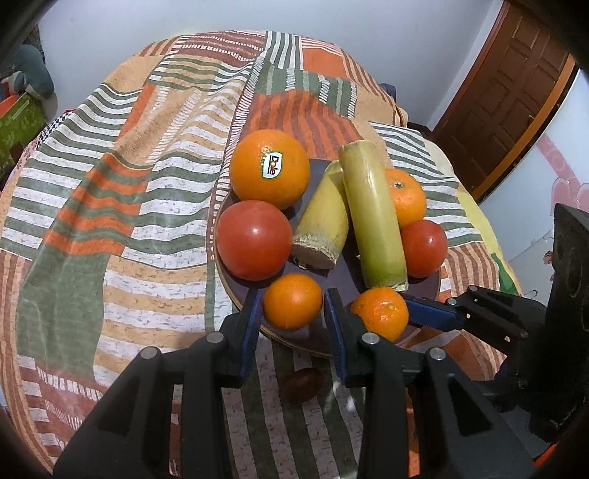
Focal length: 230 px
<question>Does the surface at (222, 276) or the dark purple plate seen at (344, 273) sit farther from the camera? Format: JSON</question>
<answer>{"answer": "dark purple plate seen at (344, 273)"}</answer>
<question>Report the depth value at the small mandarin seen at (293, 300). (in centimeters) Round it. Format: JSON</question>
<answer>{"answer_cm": 11}</answer>
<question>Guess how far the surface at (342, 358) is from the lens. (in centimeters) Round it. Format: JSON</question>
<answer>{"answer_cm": 7}</answer>
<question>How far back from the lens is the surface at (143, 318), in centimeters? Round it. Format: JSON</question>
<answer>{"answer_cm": 12}</answer>
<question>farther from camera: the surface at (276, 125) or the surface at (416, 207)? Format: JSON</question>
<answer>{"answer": "surface at (276, 125)"}</answer>
